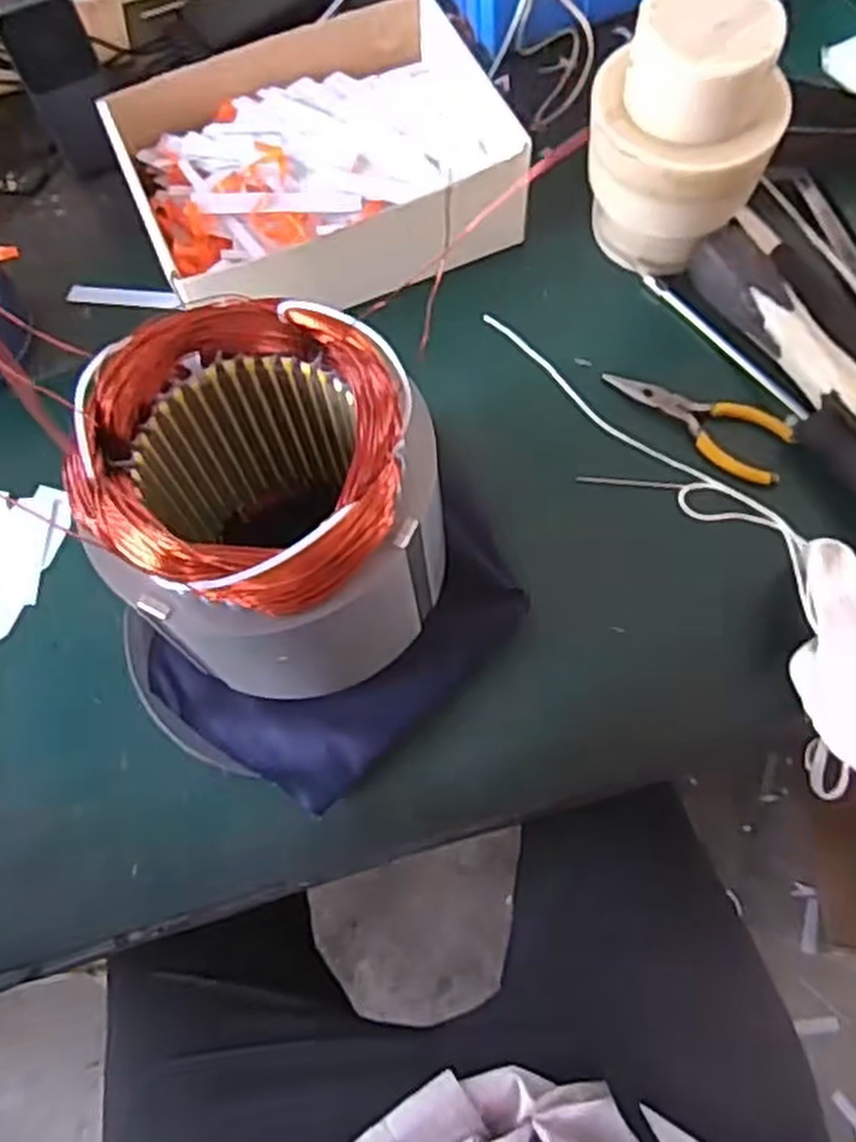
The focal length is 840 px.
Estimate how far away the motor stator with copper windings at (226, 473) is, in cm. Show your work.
Edge pixels: (283, 300), (283, 700)
Actual size across the line of sight ~ 19.4 cm
Size in the image = 700 - 300 = 400 px
Distance from the camera = focal length * actual size / size in the image = 840 * 19.4 / 400 = 40.7 cm
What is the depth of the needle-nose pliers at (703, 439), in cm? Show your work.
Edge pixels: (602, 375), (777, 483)
Actual size across the line of sight ~ 12.8 cm
Size in the image = sqrt((777 - 602)**2 + (483 - 375)**2) = 206 px
Distance from the camera = focal length * actual size / size in the image = 840 * 12.8 / 206 = 52.2 cm
